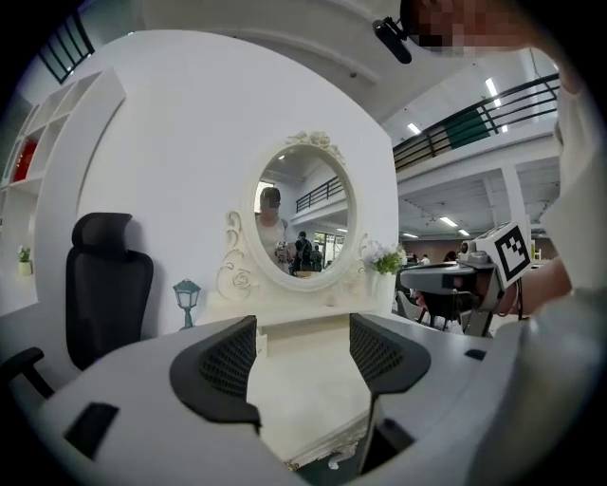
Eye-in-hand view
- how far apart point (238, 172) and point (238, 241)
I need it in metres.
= 0.248
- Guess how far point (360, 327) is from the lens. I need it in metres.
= 0.077
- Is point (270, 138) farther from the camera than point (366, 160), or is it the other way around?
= point (366, 160)
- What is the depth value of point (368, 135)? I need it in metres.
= 0.771
